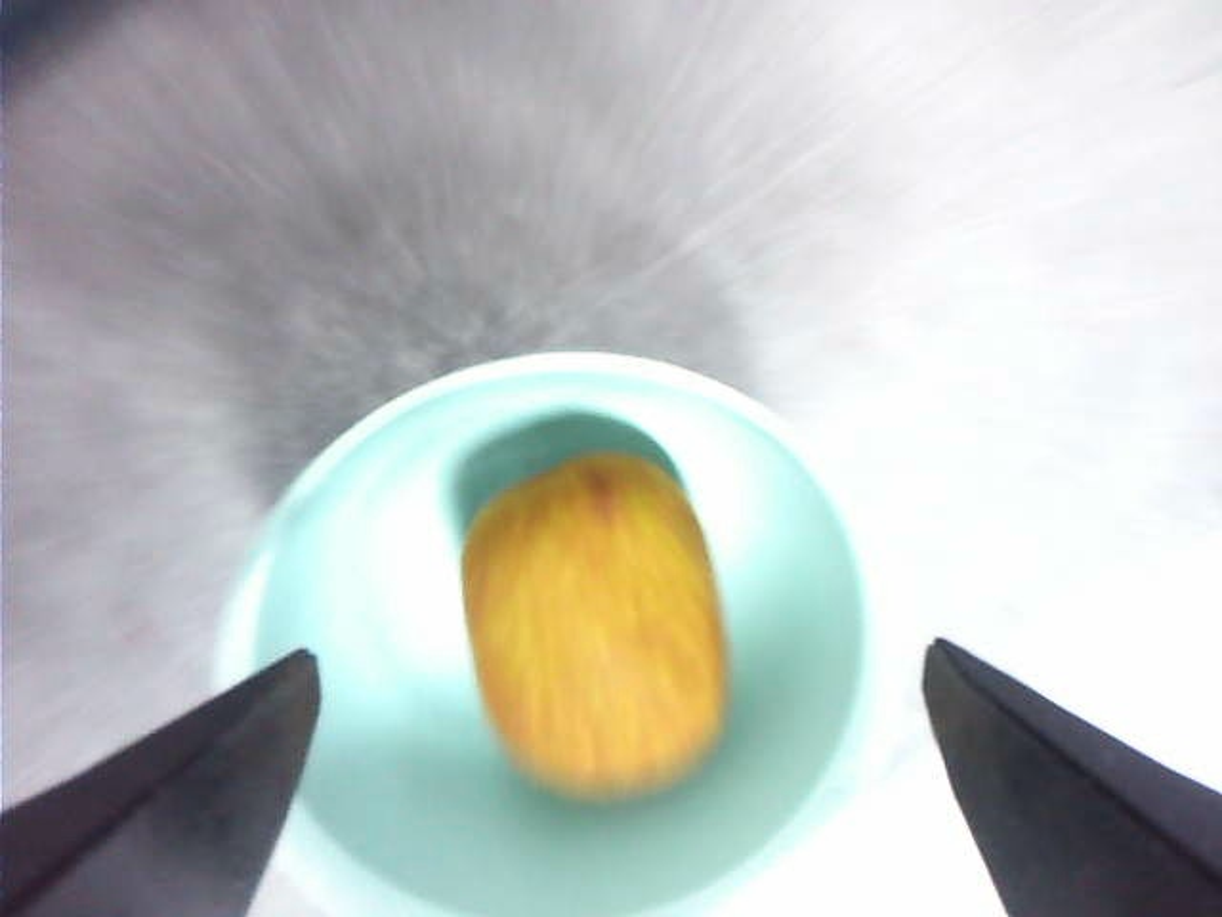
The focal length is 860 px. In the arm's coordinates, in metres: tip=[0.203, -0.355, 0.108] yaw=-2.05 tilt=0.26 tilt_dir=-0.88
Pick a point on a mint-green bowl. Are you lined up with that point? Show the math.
Mint-green bowl: pixel (413, 820)
Going straight down, the gripper lands at: (604, 578)
Error right in the picture ~ -0.041 m
Error up in the picture ~ -0.055 m
Picture right, in the arm's axes = (cos(yaw), sin(yaw)) = (cos(-2.05), sin(-2.05)) = (-0.461, -0.887)
Picture up, in the arm's axes = (-sin(yaw), cos(yaw)) = (0.887, -0.461)
Move = error right * picture right + error up * picture up = -0.041 * (-0.461, -0.887) + (-0.055) * (0.887, -0.461) = (-0.030, 0.062) m
Goal = tip + move = (0.203, -0.355) + (-0.030, 0.062) = (0.173, -0.293) m
Length of the move = sqrt((-0.030)**2 + 0.062**2) = 0.069 m
Lined up (within 0.02 m)? 0.069 >= 0.02, so no
